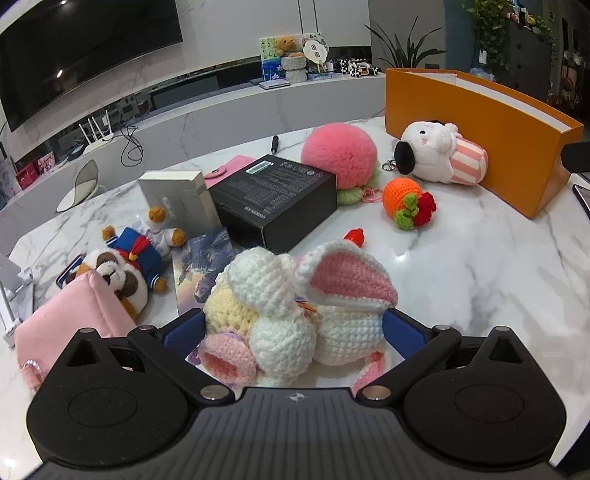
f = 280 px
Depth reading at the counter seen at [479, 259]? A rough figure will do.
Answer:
roughly 21 cm
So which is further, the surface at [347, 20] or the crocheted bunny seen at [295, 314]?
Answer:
the surface at [347, 20]
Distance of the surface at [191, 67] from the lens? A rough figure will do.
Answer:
roughly 122 cm
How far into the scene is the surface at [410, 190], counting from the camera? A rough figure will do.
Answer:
roughly 24 cm
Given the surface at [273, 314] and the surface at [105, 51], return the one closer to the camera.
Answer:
the surface at [273, 314]
